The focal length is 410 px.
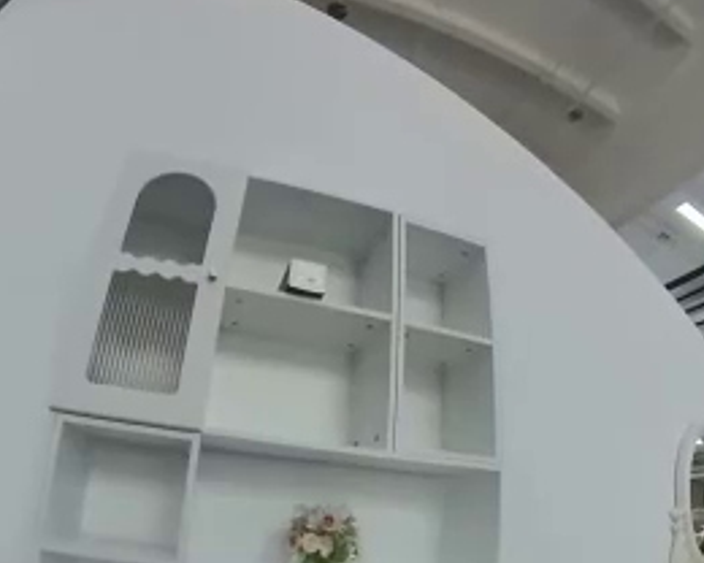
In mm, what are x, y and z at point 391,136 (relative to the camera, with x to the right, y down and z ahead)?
(156, -575, 1661)

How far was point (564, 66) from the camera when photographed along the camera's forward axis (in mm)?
5405

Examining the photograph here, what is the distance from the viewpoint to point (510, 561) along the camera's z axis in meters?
0.992

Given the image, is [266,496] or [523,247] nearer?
[266,496]

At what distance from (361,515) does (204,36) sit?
1892mm

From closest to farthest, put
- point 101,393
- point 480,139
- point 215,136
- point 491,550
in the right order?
1. point 101,393
2. point 491,550
3. point 215,136
4. point 480,139

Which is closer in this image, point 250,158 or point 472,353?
point 472,353

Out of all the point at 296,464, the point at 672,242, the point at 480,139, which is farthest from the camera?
the point at 672,242

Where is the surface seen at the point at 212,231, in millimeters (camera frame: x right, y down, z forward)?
(-301, -118, 888)

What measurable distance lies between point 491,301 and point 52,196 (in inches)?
50.11

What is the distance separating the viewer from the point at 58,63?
1328mm

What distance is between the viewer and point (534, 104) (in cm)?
557.1

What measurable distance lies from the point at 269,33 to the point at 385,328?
4.992 ft

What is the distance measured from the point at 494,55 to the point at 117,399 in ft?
19.458

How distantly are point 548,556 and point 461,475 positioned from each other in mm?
486

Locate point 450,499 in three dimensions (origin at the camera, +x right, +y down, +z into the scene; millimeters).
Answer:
(284, 580, 997)

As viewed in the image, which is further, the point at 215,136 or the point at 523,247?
the point at 523,247

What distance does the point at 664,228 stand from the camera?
18.124 feet

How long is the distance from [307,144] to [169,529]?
1287 millimetres

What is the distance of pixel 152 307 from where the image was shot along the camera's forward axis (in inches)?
30.15

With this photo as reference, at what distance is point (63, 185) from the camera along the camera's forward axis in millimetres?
1081

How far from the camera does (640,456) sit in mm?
1406

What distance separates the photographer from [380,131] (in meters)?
1.654
